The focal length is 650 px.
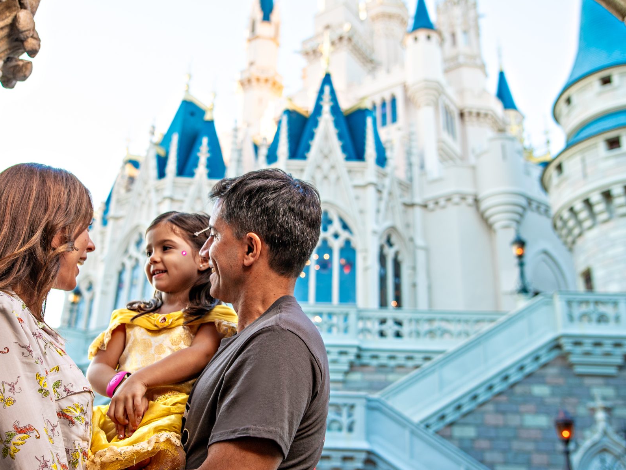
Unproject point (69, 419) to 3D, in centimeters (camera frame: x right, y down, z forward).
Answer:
(-61, 46, 159)

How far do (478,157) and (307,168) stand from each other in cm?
579

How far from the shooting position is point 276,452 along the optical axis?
1463mm

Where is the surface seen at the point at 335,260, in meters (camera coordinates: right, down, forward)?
(0.61, 0.74, 18.61)

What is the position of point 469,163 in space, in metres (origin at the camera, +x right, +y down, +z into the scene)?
(5.11, -2.32, 21.77)

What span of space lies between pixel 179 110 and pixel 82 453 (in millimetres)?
22729

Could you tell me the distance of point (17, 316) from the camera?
1553 mm

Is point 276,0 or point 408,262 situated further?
point 276,0

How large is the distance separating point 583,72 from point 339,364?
9.30 metres

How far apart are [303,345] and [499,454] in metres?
11.5

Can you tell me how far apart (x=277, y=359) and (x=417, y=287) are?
59.9ft

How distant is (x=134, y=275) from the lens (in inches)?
756

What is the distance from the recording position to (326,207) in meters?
19.3

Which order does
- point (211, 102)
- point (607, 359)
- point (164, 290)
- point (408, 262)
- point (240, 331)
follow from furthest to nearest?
point (211, 102), point (408, 262), point (607, 359), point (164, 290), point (240, 331)

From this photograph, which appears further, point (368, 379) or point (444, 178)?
point (444, 178)

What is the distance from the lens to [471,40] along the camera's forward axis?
34480mm

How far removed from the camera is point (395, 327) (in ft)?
48.6

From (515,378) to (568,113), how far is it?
7.64 m

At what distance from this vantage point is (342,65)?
101ft

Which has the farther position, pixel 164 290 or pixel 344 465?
pixel 344 465

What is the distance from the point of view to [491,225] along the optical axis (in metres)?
20.7

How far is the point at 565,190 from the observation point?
52.6 feet

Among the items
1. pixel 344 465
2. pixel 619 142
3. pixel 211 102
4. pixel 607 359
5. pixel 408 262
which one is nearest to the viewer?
pixel 344 465
